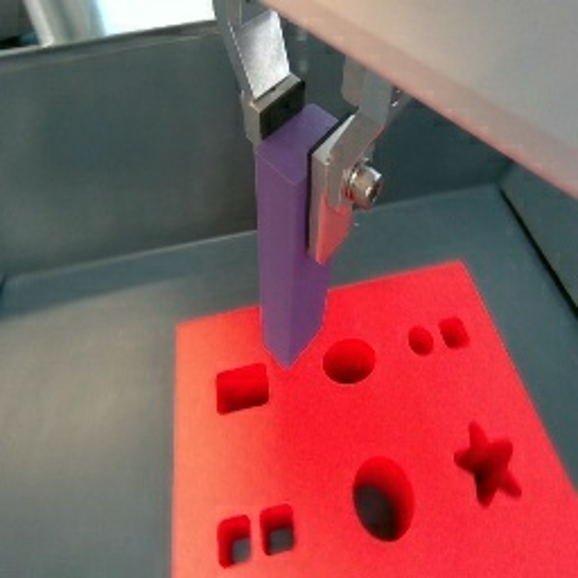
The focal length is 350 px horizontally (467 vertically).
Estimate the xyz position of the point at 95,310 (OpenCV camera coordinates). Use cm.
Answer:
(-17.9, 1.6, 33.6)

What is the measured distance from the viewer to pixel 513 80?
0.061 metres

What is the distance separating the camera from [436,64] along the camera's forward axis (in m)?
0.069

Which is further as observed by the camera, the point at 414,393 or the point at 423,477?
the point at 414,393

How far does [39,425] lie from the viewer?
28.5cm

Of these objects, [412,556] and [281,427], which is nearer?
[412,556]

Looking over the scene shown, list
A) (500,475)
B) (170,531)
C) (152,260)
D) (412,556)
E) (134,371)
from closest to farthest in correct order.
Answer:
(412,556), (500,475), (170,531), (134,371), (152,260)

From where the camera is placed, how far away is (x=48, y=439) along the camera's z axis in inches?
10.98

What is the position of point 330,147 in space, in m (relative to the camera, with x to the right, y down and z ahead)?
(0.016, -0.036, 0.120)

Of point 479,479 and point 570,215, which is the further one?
point 570,215

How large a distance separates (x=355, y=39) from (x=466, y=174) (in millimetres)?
357

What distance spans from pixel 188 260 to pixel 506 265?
12.36 inches

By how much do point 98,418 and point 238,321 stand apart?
5.27 inches

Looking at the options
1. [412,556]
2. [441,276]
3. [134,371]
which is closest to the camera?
[412,556]

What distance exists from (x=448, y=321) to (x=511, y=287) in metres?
0.116

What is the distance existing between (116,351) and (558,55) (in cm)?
32.9

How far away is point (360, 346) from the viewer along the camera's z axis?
255 millimetres

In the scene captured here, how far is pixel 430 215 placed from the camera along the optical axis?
373mm

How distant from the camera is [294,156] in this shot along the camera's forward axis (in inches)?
5.08

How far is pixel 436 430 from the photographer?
8.63 inches

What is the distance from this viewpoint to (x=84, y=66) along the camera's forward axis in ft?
0.932

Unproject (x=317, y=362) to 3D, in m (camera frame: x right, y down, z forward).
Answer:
(0.024, 0.038, 0.245)

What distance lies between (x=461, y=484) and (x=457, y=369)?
0.058m
